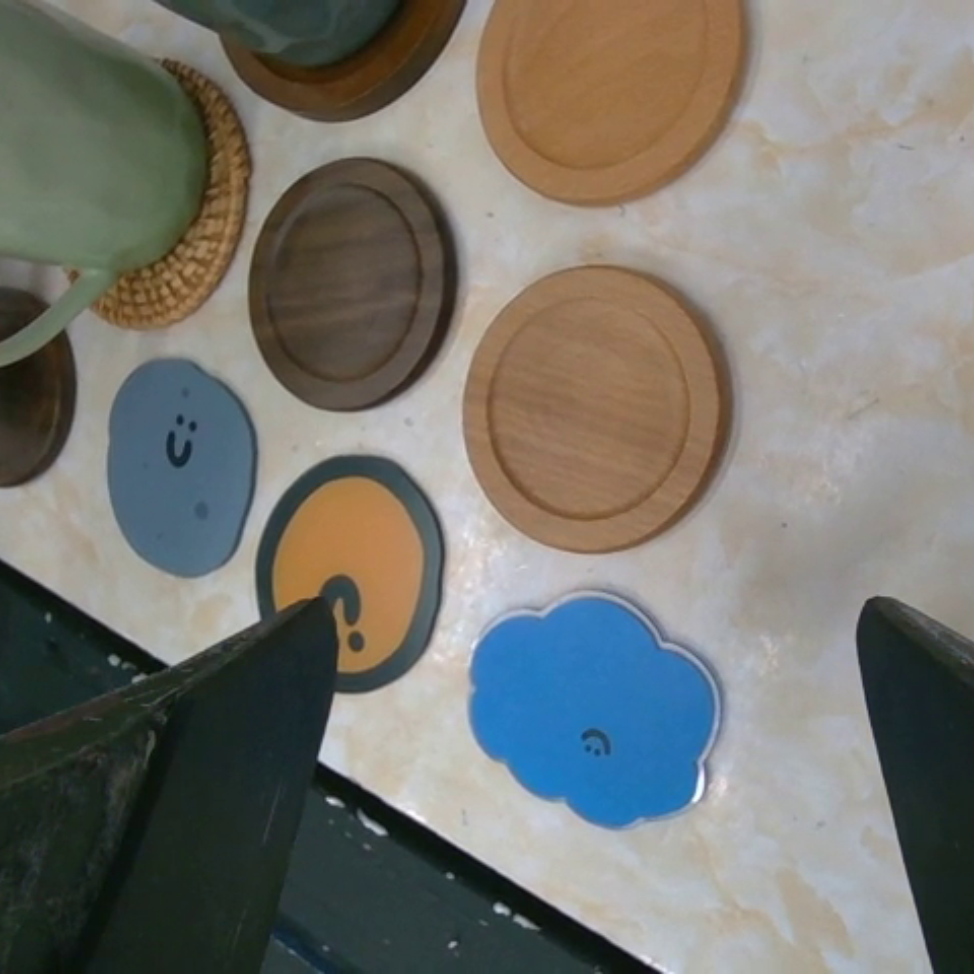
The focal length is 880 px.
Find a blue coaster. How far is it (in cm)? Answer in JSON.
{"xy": [591, 699], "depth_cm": 28.4}
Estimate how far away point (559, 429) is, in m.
0.281
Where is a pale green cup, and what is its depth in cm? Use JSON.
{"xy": [7, 136], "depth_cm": 26.3}
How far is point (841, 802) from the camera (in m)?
0.255
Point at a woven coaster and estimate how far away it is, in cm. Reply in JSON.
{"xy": [155, 295], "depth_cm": 34.9}
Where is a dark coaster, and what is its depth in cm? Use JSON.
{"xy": [352, 272], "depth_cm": 31.2}
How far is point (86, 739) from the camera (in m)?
0.084
